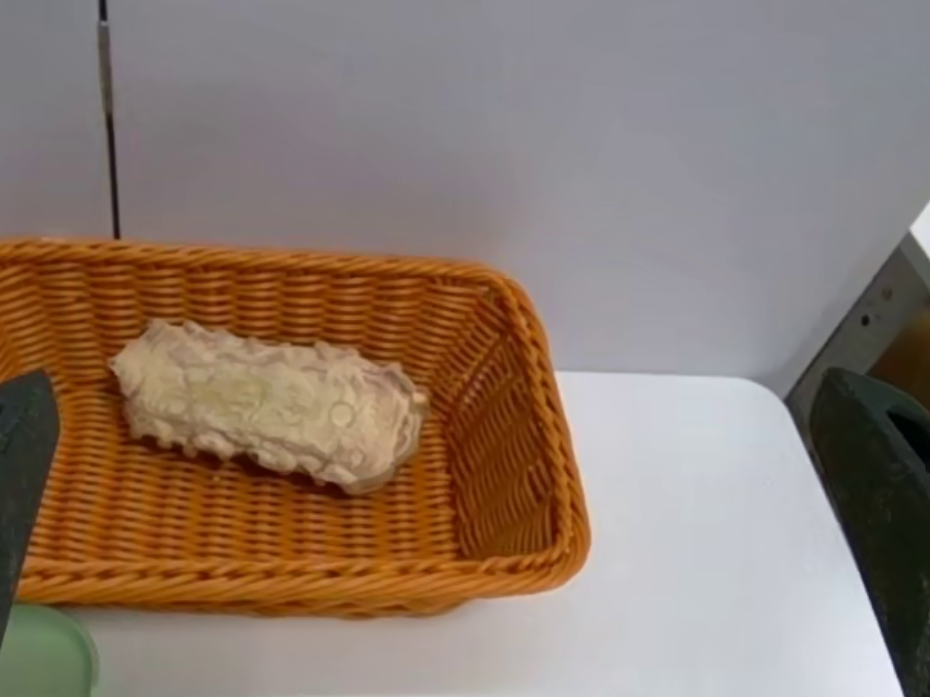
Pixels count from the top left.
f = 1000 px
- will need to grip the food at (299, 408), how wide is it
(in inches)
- 2.3 in
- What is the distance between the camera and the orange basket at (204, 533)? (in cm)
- 49.2 cm
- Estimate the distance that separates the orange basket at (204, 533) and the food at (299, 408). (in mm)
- 78 mm
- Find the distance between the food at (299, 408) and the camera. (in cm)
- 48.7 cm
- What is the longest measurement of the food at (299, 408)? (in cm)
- 15.8 cm
